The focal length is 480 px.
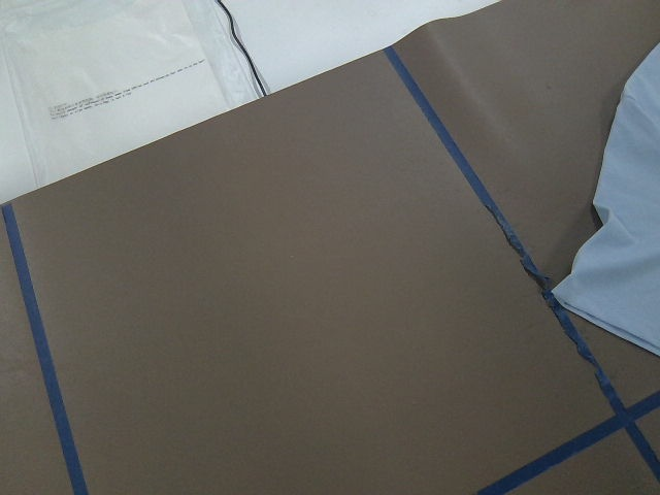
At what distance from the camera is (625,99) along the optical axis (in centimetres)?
46.0

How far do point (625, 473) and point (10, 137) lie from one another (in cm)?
73.0

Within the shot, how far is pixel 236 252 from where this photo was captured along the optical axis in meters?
0.426

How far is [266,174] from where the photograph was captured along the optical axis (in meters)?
0.450

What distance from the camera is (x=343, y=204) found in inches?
17.26

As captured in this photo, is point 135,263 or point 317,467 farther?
point 135,263

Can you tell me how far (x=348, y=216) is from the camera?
1.427 ft

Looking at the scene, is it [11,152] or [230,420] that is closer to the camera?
[230,420]

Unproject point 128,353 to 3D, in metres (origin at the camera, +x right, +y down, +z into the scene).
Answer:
(-0.168, 0.086, 0.399)

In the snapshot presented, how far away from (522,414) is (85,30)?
0.698m

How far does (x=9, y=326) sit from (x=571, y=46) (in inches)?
23.44

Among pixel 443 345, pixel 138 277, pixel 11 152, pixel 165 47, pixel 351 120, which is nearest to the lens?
pixel 443 345

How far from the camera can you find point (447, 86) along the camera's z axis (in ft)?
1.569

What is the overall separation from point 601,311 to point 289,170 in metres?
0.298

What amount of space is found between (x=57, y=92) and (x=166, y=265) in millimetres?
355

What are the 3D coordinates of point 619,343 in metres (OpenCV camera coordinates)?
(0.236, 0.077, 0.391)

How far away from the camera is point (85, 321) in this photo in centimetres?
40.8

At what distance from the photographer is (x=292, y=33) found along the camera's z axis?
25.16 inches

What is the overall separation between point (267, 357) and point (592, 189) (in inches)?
12.91

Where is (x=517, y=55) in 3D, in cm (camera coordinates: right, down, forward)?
(19.1, -20.0, 48.9)

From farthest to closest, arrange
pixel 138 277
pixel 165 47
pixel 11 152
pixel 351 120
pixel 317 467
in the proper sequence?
pixel 165 47
pixel 11 152
pixel 351 120
pixel 138 277
pixel 317 467

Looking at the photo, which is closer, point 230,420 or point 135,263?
point 230,420

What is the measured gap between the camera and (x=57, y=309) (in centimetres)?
41.2
